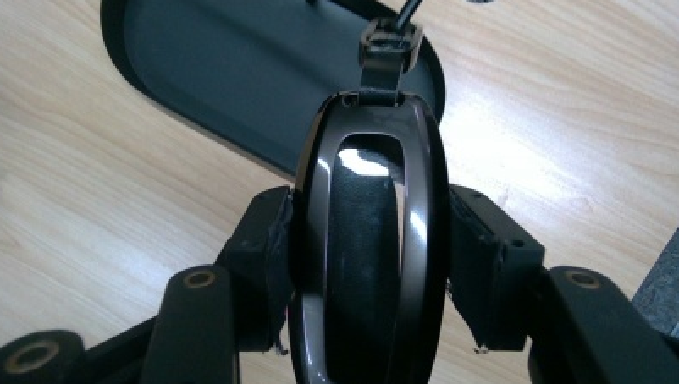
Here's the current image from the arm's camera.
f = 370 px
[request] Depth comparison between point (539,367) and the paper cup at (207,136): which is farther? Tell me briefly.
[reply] I can't answer that: there isn't a paper cup in the photo.
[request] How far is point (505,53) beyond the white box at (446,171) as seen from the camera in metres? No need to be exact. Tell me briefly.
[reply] I can't spot any white box.
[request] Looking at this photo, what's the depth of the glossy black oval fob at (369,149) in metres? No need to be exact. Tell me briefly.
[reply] It's 0.09 m away.
